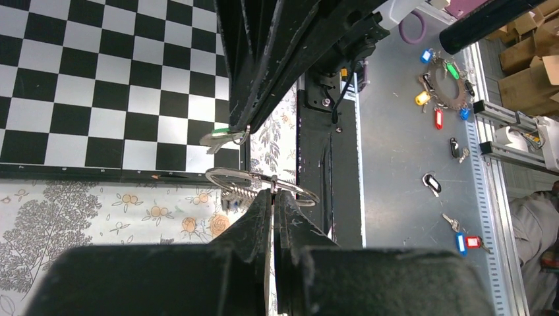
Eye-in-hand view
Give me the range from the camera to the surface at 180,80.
The camera is separated from the surface at 180,80 by 379 mm.
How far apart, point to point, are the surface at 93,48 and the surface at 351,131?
Taking depth into account, the surface at 93,48 and the surface at 351,131 are 406 mm apart.
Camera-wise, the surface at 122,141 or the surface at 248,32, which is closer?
The surface at 122,141 and the surface at 248,32 differ in depth, and the closer of them is the surface at 248,32.
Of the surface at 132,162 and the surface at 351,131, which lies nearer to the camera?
Between the surface at 132,162 and the surface at 351,131, the one more in the foreground is the surface at 132,162.
